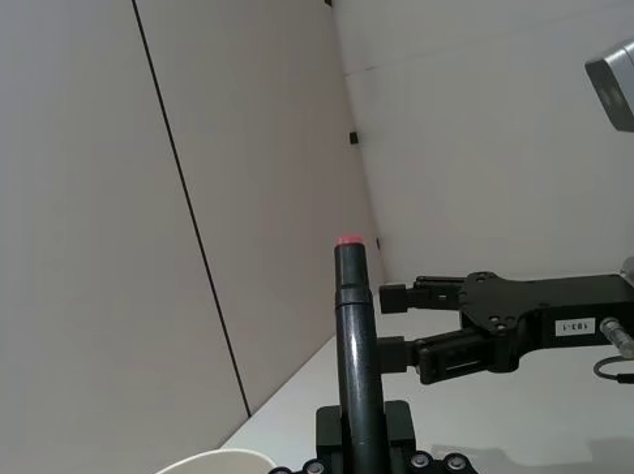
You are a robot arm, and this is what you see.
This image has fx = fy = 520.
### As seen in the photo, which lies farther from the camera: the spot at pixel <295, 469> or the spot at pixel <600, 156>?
The spot at pixel <600, 156>.

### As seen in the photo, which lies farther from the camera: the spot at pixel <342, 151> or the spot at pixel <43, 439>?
The spot at pixel <342, 151>.

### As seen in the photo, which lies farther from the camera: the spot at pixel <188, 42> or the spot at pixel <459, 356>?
The spot at pixel <188, 42>.

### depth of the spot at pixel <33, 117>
37 cm.

